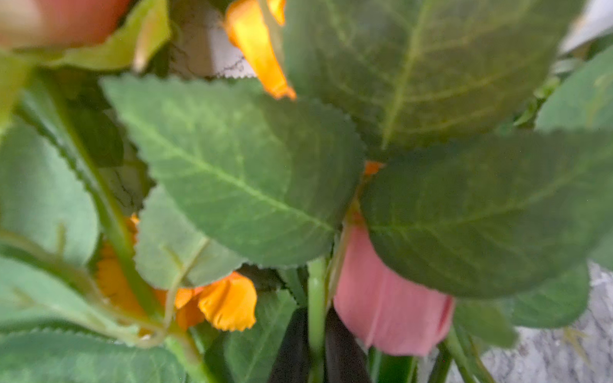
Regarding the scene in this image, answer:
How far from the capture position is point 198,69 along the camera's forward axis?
3.66 inches

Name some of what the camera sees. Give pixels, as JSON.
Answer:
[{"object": "pink tulip bud", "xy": [386, 309]}, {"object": "thin green stem", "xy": [315, 281]}]

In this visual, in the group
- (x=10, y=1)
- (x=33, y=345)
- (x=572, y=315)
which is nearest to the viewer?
(x=10, y=1)

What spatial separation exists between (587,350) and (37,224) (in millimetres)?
258

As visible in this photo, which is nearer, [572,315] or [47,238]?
[47,238]

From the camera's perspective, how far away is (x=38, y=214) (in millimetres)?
65

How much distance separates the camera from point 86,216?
68 millimetres

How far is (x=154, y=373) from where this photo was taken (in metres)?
0.09

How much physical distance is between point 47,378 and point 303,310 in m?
0.07

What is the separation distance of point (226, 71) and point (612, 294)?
0.23 metres

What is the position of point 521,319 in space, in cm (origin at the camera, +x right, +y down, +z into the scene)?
(8.7, 4.8, 10.5)

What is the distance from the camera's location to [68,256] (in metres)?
0.07

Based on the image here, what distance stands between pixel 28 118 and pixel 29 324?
0.167 feet

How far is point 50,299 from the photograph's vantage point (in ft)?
0.22

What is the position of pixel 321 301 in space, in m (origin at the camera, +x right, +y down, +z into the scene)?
(0.005, 0.031, 0.079)

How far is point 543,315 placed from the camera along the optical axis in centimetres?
10.3

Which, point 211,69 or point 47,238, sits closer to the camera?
point 47,238

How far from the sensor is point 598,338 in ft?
0.49
